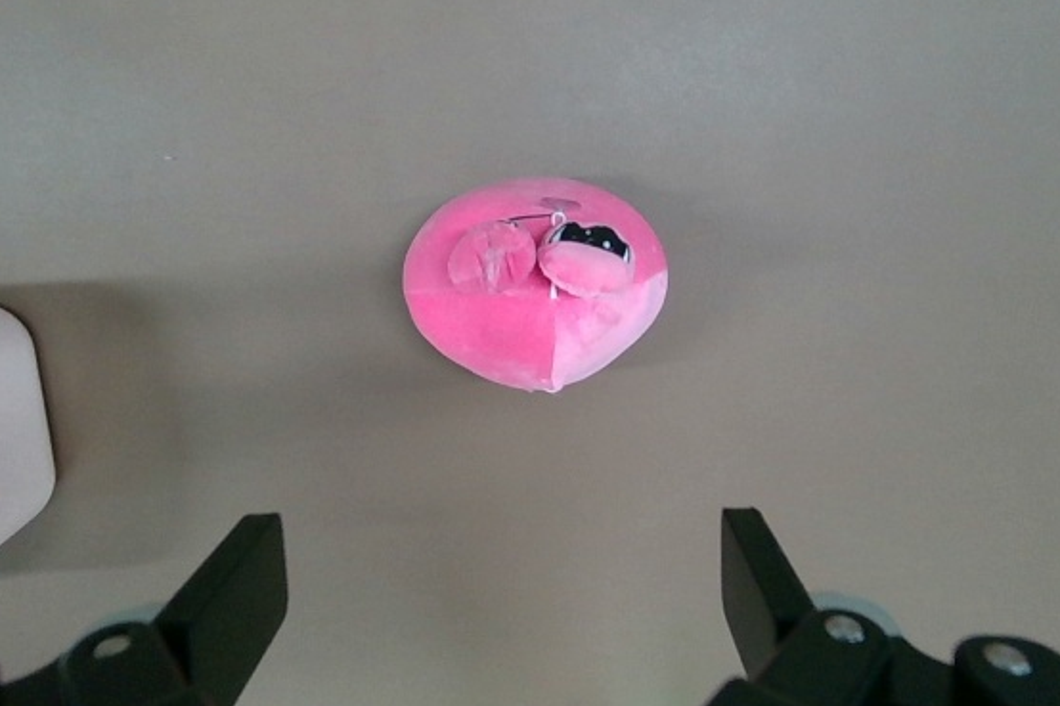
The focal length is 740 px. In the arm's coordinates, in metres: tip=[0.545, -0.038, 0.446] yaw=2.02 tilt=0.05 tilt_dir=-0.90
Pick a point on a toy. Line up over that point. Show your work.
Toy: pixel (536, 284)
Going straight down, the gripper lands at: (552, 294)
Gap right in the image ≈ -0.009 m
Gap up in the image ≈ 0.007 m
Image right, in the arm's axes = (cos(yaw), sin(yaw)) = (cos(2.02), sin(2.02)) = (-0.434, 0.901)
Image up, in the arm's axes = (-sin(yaw), cos(yaw)) = (-0.901, -0.434)
Move = gap right × image right + gap up × image up = -0.009 × (-0.434, 0.901) + 0.007 × (-0.901, -0.434) = (-0.002, -0.011) m
New position = tip + move = (0.545, -0.038) + (-0.002, -0.011) = (0.543, -0.049) m
Distance to move = √((-0.002)² + (-0.011)²) = 0.011 m
Lined up to begin with (within 0.02 m)? 0.011 < 0.02, so yes
